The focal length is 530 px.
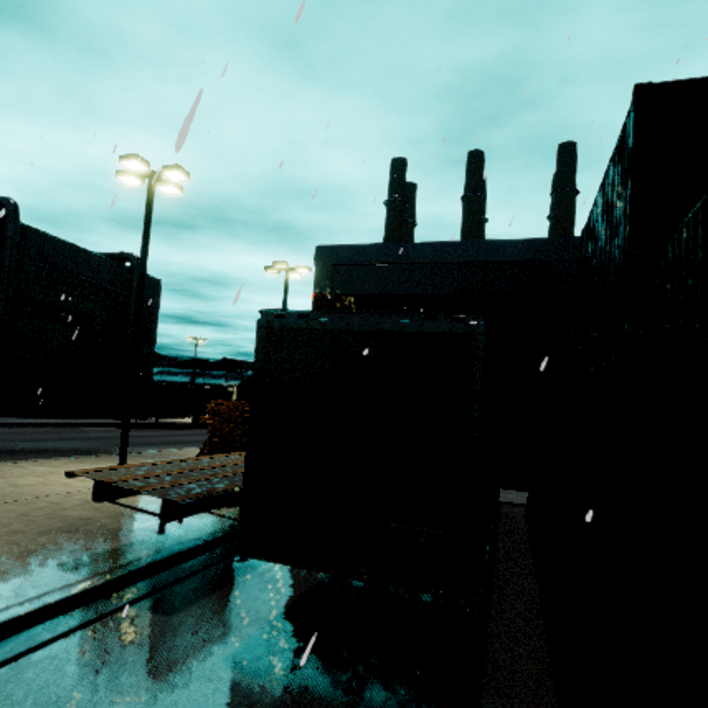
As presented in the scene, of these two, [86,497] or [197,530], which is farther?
[86,497]

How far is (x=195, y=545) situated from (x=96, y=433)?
29.3m

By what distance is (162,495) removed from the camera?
729cm

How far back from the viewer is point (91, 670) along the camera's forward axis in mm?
5321

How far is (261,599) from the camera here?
785cm

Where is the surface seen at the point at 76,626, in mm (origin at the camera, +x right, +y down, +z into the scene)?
(-3443, 3372, 6158)

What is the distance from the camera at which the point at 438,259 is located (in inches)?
994

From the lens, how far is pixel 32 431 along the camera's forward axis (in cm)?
3163

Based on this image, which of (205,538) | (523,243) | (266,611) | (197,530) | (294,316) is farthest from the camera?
(523,243)

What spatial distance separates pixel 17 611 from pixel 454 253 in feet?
73.3

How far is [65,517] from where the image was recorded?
34.6 ft

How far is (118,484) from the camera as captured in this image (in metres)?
7.48

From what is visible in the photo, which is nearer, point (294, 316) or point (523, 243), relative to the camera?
point (294, 316)

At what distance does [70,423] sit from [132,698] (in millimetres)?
38821

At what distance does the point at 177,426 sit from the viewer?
50.2 m

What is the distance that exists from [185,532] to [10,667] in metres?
5.15

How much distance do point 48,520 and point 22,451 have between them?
47.8ft

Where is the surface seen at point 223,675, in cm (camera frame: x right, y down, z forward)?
(-144, 352, 555)

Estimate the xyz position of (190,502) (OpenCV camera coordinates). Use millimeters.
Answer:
(-2360, 2133, 7302)

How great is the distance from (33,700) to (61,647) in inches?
43.0

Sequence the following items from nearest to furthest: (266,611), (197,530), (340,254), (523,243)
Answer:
(266,611)
(197,530)
(523,243)
(340,254)

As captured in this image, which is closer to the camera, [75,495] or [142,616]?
[142,616]

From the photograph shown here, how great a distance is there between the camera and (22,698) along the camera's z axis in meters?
4.69
